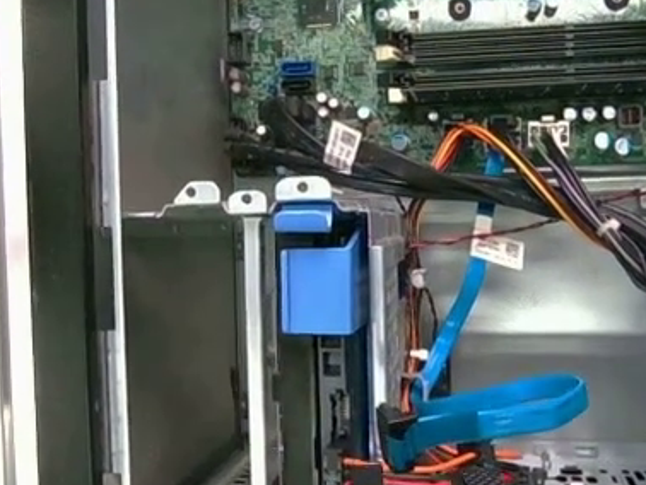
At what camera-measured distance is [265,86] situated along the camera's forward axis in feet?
1.17

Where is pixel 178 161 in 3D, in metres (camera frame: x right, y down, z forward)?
(-0.059, -0.034, 0.287)

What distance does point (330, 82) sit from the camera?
13.72 inches

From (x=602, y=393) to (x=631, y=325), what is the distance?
38 mm

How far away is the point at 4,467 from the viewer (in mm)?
425

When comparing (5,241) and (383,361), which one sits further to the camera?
(5,241)

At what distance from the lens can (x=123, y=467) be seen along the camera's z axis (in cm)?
21.4

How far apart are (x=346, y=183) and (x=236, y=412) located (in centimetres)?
14.8

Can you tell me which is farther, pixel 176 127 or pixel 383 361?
pixel 176 127

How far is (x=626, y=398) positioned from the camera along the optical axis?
33.5 cm

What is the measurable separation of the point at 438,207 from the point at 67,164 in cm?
16.8

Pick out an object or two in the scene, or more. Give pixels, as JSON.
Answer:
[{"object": "blue cable", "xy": [493, 405]}]

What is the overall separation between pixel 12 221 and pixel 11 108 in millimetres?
67

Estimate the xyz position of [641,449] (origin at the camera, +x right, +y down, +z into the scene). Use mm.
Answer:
(163, 106, 333)

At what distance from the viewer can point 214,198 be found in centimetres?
21.4

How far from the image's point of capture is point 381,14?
0.34m

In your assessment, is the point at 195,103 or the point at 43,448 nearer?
the point at 43,448

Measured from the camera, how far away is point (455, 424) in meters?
0.18
